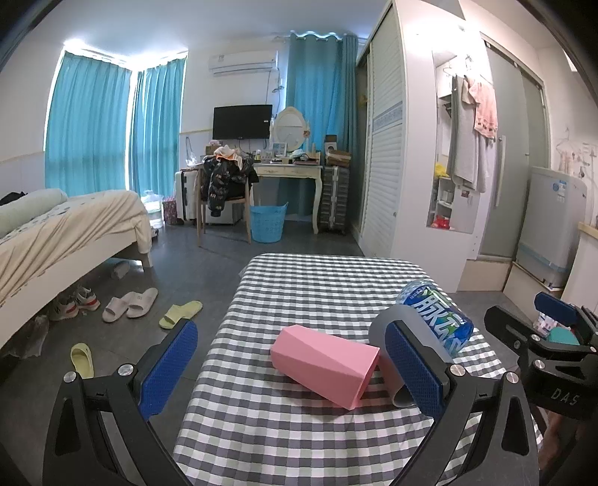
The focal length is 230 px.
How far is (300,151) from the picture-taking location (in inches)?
89.41

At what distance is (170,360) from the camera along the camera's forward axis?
0.078 metres

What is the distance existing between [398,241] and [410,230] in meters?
0.098

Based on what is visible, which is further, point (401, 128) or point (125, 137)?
point (125, 137)

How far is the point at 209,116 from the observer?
7.785 feet

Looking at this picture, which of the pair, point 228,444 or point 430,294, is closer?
point 228,444

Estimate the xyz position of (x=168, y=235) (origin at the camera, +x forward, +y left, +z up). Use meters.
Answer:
(2.178, 1.289, 0.216)

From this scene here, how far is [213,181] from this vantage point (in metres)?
1.549

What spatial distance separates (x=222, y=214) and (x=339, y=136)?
160.8cm

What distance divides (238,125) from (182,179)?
0.910 metres

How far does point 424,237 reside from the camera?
1178mm

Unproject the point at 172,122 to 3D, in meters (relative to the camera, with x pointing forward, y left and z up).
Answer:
(2.497, 1.651, 1.856)

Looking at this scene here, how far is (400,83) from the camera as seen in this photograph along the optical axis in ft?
3.133

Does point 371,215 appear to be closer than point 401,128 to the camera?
No

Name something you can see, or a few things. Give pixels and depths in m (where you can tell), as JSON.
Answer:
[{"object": "wardrobe", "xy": [389, 150], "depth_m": 1.285}, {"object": "bed", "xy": [67, 232]}, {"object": "checkered table", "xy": [299, 284], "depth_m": 0.401}, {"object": "pink faceted cup", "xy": [324, 365], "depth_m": 0.177}]

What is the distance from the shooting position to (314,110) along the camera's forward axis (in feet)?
7.435

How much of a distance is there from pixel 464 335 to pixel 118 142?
3813 mm

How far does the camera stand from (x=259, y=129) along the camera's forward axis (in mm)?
2362
